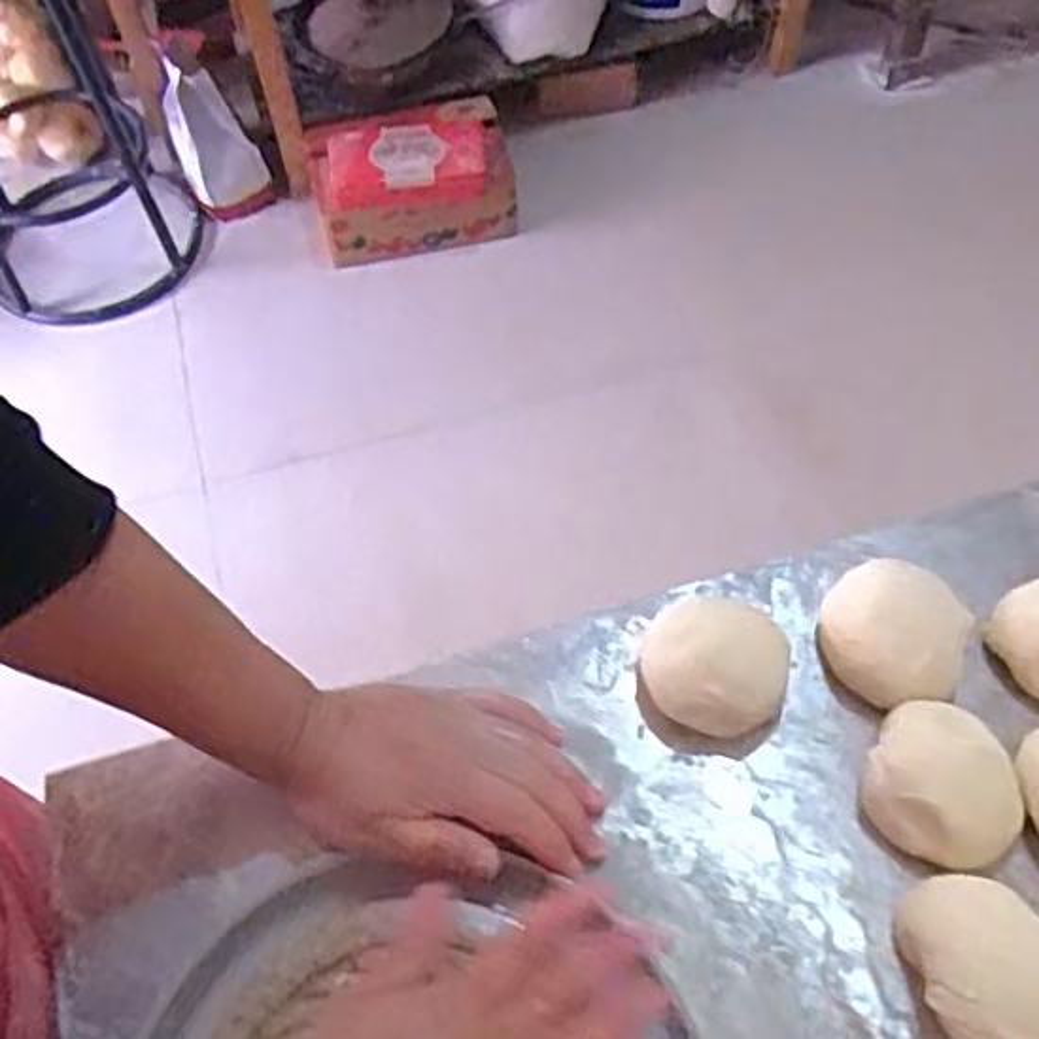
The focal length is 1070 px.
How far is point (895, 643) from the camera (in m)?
0.52
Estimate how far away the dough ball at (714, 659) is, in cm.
52.4
